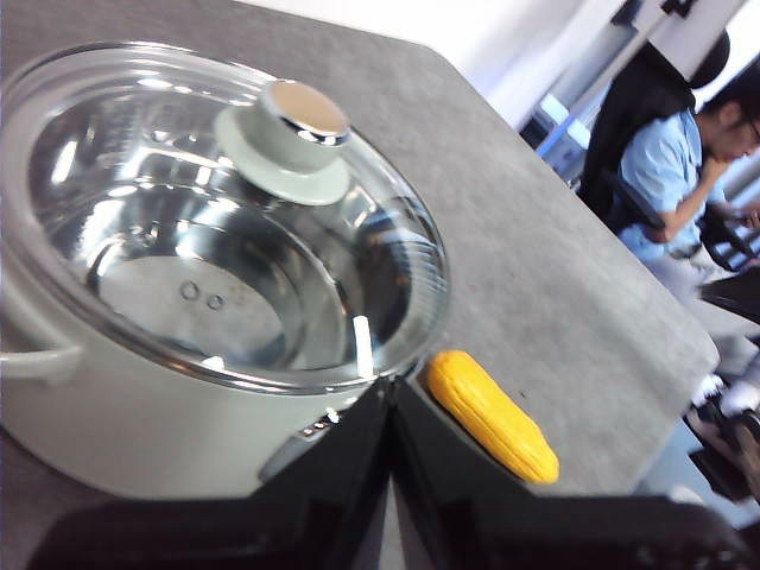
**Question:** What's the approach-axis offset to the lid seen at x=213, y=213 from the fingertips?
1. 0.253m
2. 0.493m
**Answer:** 1

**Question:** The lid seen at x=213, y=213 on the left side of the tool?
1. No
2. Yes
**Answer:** 2

